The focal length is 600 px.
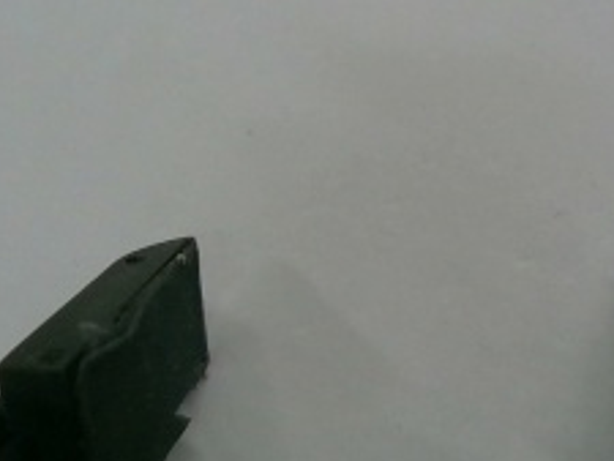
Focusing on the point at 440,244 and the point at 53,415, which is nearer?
the point at 53,415

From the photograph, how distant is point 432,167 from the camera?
0.144 m

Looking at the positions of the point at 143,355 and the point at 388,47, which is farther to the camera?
the point at 388,47

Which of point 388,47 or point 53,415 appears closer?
point 53,415

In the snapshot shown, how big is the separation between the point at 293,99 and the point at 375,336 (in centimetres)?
6.4

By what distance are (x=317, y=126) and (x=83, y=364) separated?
0.093 meters

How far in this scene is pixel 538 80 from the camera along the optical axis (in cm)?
15.0

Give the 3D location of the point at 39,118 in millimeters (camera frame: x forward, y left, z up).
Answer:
(159, 66, 28)

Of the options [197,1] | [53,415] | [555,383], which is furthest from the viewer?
[197,1]

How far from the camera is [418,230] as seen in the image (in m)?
0.138

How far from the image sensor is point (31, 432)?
0.228ft

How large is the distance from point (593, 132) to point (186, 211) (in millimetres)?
102

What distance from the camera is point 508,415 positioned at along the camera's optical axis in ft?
0.393

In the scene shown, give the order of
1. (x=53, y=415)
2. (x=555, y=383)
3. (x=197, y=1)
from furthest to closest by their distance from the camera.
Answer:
(x=197, y=1)
(x=555, y=383)
(x=53, y=415)

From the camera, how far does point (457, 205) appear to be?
13.6 cm

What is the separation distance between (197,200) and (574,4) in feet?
0.386

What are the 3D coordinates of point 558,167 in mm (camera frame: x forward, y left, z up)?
(137, -61, 15)

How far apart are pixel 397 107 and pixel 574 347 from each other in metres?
0.072

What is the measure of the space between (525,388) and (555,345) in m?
0.012

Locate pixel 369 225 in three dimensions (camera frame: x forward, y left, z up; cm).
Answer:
(14.0, -1.5, 0.1)

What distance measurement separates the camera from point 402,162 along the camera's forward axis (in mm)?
142

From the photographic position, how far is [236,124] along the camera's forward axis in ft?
0.505

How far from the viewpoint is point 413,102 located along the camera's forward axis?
0.496ft
